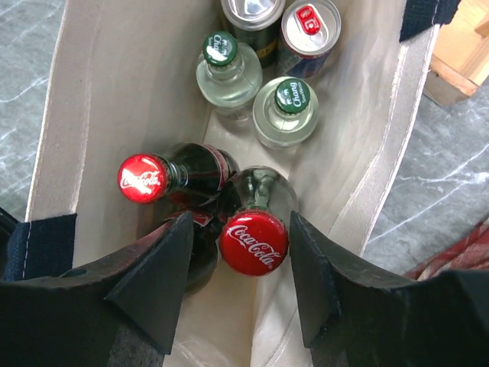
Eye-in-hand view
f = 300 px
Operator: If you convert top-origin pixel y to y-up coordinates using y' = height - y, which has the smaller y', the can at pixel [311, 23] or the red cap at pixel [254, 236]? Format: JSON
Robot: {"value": "the red cap"}
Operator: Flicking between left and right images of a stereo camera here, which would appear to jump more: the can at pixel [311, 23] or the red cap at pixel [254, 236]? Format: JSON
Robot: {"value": "the red cap"}
